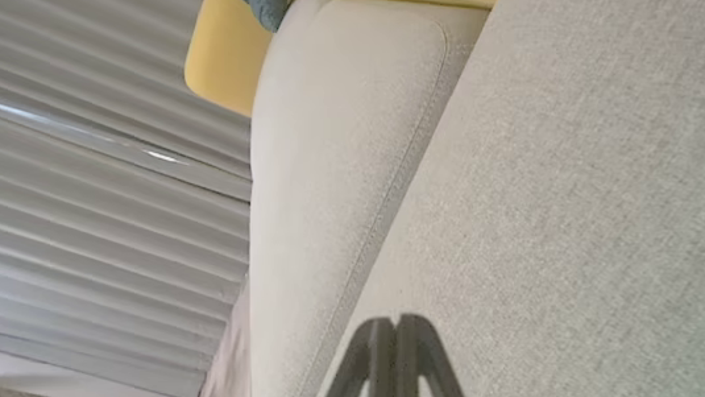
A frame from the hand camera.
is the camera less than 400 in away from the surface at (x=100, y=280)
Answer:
Yes
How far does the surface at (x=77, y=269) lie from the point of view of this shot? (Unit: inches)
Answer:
Depth: 156.2 in.
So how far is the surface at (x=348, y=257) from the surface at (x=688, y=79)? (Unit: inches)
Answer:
Roughly 18.8 in in a straight line.
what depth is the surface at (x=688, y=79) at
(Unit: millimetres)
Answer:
I'd estimate 190 mm.
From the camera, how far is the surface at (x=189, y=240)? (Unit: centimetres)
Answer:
Close to 401.7 cm.
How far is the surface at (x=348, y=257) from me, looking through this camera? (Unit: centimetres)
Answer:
Its depth is about 64.7 cm.
